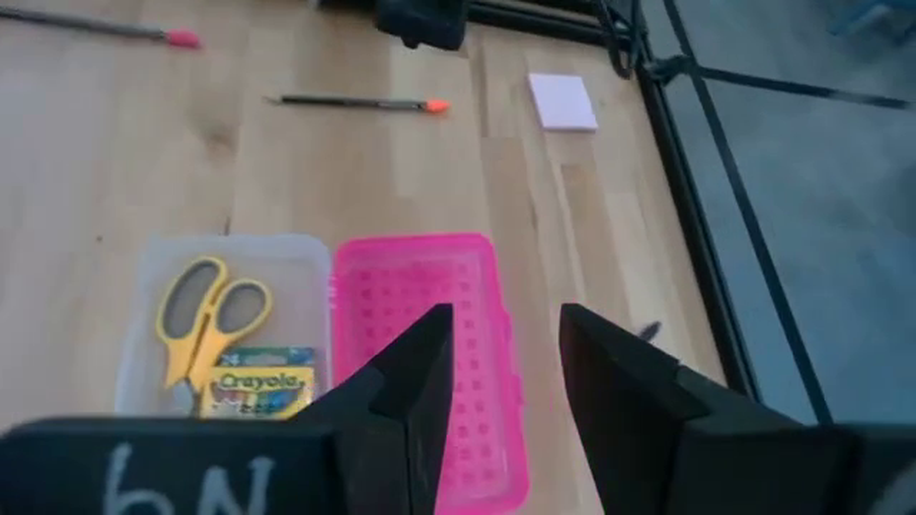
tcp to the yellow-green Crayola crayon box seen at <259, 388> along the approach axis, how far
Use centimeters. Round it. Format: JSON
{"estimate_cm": 17}
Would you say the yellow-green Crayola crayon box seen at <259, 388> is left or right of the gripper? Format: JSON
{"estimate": "left"}
